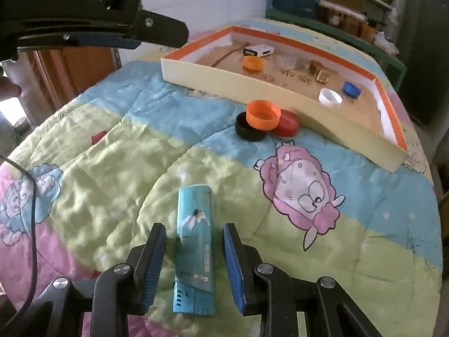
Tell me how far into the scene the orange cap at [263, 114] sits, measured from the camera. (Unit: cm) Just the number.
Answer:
16.6
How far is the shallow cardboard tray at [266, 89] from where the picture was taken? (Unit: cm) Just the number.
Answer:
18.1
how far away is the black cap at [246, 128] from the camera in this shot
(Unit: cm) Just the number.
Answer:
17.0
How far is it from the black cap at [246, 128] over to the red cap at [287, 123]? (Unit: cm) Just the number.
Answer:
4.1
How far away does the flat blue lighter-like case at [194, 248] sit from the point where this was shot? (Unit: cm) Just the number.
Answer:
11.3
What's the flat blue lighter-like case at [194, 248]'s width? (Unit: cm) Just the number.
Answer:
2.2
